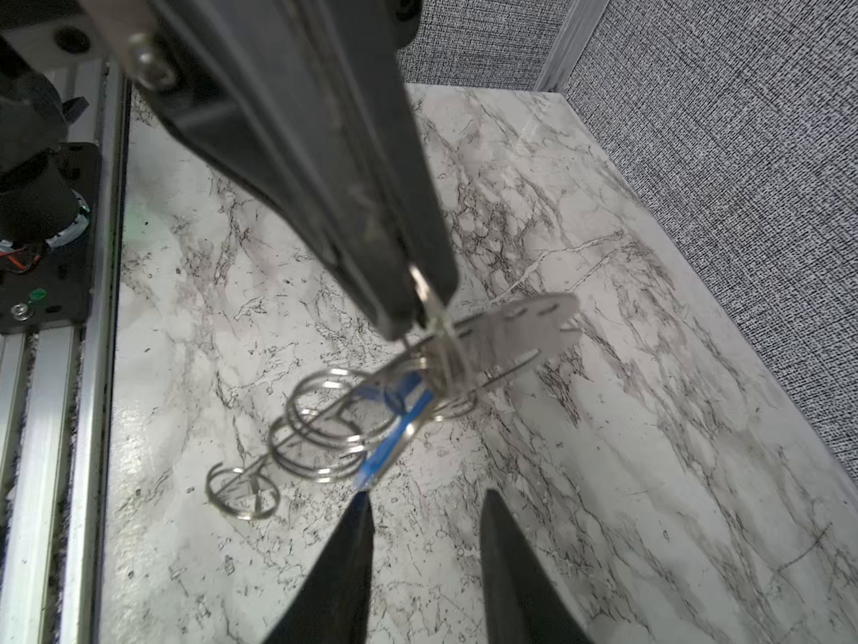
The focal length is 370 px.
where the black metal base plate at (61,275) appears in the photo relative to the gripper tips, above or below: above
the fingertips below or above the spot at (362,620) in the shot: above
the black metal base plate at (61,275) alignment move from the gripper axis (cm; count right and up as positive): -30.6, -3.5
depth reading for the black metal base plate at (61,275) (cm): 31.1
